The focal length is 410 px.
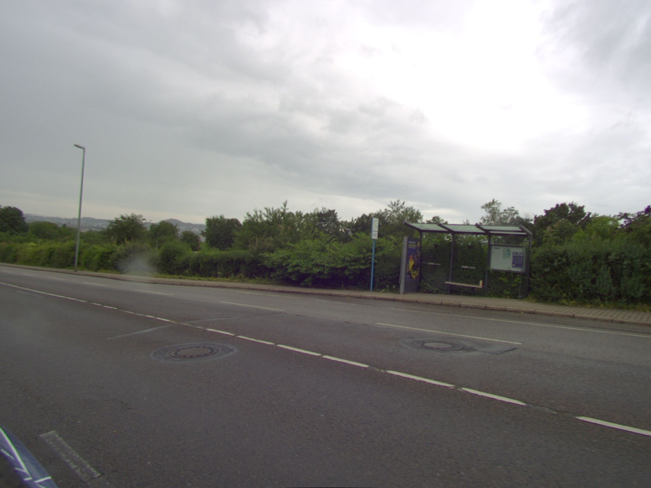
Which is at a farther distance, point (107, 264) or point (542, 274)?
point (107, 264)

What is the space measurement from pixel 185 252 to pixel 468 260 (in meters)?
18.0

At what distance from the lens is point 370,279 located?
18607 millimetres

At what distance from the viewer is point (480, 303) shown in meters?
13.7

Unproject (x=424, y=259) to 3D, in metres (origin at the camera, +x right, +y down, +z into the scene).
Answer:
(4.37, 0.66, 17.85)

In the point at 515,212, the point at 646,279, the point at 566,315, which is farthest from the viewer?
the point at 515,212

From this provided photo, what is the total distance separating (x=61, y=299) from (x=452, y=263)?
13701 mm

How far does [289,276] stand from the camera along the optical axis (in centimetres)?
2174

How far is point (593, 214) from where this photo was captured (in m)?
68.7

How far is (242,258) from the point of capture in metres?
23.8

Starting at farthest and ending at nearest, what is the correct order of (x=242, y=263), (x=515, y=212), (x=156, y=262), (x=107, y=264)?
(x=515, y=212) → (x=107, y=264) → (x=156, y=262) → (x=242, y=263)

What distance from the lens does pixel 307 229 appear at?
29.9 metres

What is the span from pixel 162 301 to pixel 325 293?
738 centimetres

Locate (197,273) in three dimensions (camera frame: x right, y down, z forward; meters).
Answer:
(-7.81, 1.76, 24.97)

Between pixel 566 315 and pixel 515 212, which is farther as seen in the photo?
pixel 515 212

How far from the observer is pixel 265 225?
89.4 ft

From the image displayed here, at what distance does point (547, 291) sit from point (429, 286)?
4.69 m

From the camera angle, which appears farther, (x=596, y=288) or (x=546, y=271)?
(x=546, y=271)

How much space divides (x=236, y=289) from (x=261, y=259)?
6382 millimetres

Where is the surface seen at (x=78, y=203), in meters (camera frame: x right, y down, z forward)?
(-20.31, -3.22, 33.75)

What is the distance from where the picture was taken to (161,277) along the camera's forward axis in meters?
23.3

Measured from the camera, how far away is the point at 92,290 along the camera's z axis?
13.0 metres

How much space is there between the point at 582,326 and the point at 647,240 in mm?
3435
